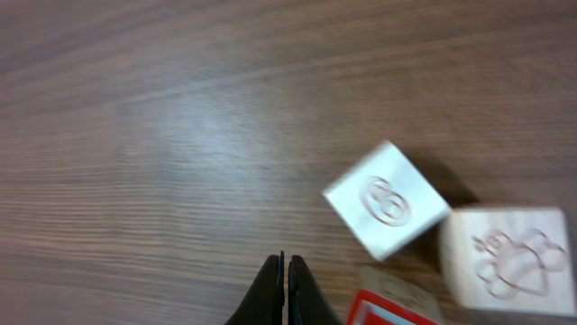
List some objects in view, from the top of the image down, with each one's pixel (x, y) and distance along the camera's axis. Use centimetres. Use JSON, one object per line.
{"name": "white cube", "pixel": [384, 200], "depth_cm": 10.1}
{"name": "white cube", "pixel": [514, 259], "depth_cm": 8.7}

